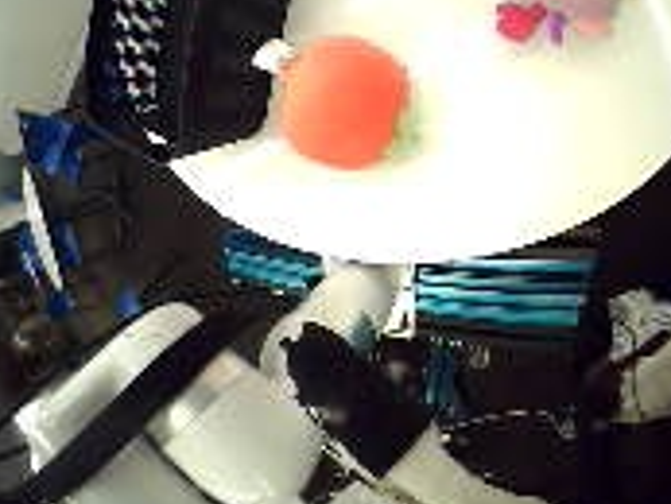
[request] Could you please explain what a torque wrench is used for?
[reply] It is used to tighten bolts or nuts to a specific torque.
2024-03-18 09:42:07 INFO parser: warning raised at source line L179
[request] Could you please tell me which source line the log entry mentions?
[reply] L179
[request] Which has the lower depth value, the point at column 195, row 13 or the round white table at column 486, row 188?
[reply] The point at column 195, row 13.
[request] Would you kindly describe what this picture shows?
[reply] A rounded orange object and some small pink, red and purple items sit on a white surface, with white and black equipment and blue items in the darker area below.
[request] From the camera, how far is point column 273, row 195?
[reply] ~15.0 in.
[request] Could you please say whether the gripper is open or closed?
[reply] It's not clear from this view
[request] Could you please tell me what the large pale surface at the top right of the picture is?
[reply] A round white table
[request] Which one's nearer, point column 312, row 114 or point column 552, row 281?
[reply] Point column 312, row 114.
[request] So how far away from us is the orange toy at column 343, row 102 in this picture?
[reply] ~7.8 in.
